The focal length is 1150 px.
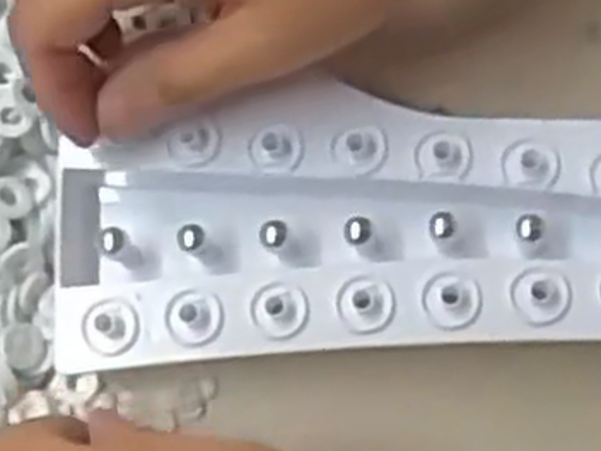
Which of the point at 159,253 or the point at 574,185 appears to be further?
the point at 159,253

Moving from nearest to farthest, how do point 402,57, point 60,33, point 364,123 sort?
point 60,33 < point 364,123 < point 402,57

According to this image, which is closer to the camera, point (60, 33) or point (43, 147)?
point (60, 33)

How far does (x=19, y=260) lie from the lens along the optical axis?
40.0 cm

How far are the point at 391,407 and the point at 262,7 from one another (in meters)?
0.144

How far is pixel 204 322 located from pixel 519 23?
15.7cm

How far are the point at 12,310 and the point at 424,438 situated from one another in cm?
14.7

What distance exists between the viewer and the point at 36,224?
1.318ft

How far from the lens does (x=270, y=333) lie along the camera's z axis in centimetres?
36.5

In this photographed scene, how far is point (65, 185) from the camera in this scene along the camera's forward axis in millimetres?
387

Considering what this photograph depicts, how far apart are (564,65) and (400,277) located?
0.346 feet

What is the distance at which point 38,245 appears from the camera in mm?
403

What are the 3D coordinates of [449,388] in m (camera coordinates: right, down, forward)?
(0.051, 0.055, 0.392)

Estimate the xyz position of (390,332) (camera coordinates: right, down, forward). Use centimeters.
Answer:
(2.8, 3.4, 36.2)

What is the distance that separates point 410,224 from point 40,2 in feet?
0.464

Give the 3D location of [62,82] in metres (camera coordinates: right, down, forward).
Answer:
(-0.071, -0.043, 0.346)

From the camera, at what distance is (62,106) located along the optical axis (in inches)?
13.78

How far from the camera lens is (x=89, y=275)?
381 mm

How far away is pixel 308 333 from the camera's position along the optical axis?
366 mm

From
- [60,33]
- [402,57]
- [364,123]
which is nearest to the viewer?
[60,33]

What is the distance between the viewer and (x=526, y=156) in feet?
1.212

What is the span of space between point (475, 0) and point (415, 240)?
0.092 metres
